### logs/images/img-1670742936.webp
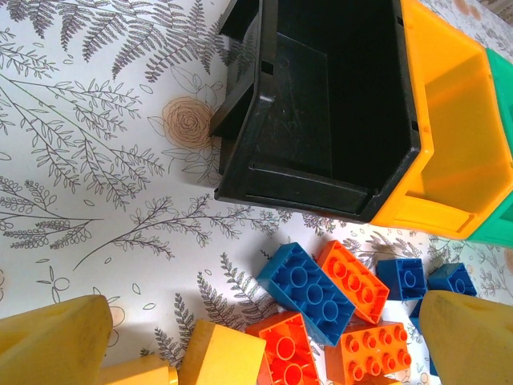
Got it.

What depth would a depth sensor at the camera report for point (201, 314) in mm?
187mm
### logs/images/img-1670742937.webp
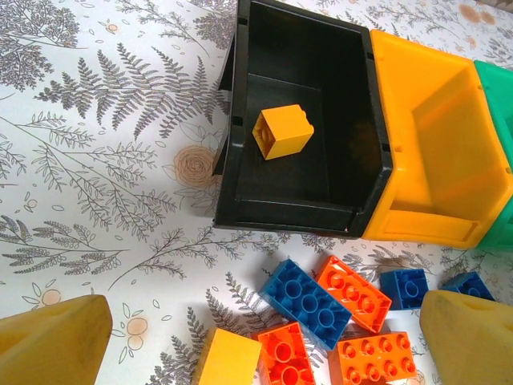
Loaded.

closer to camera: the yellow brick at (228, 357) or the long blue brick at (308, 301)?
The yellow brick
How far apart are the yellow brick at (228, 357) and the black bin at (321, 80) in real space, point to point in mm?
267mm
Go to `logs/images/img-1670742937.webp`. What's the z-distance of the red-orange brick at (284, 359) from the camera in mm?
210mm
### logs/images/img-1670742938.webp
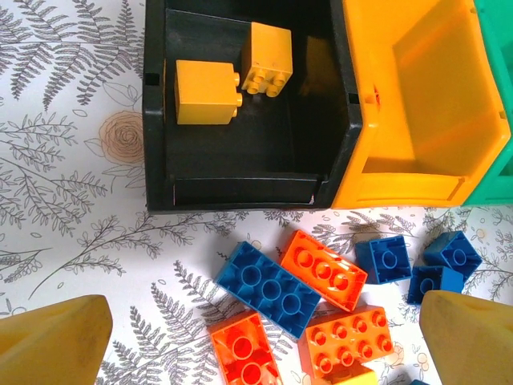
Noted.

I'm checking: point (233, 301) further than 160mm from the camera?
Yes
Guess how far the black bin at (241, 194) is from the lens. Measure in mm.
192mm
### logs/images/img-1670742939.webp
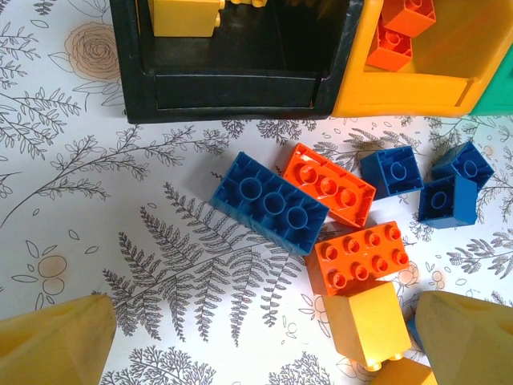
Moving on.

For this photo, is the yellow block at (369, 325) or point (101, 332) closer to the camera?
Point (101, 332)
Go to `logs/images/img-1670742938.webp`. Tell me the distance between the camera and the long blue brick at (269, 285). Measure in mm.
204mm
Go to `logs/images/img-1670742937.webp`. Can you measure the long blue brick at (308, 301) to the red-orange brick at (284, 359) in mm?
45mm
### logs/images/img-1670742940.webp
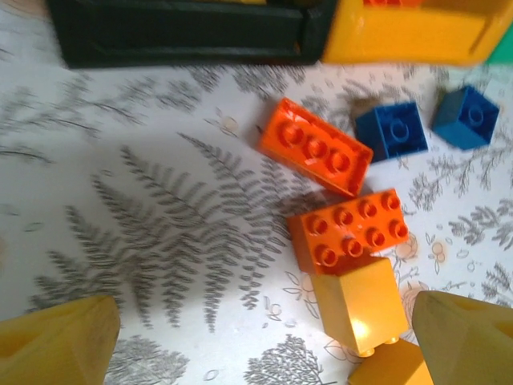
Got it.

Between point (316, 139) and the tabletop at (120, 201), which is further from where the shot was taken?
Point (316, 139)
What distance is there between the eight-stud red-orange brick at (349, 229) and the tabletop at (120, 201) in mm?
117mm
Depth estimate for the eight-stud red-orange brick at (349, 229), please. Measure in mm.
167mm
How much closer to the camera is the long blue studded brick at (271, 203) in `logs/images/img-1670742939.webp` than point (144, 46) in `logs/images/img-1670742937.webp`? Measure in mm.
109mm
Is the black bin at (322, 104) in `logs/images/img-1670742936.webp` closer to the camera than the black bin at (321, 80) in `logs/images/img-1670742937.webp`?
Yes
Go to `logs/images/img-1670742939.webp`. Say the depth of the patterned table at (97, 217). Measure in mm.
171mm
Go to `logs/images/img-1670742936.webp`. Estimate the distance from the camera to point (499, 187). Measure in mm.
258mm
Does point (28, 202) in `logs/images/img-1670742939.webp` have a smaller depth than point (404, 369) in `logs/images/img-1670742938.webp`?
Yes
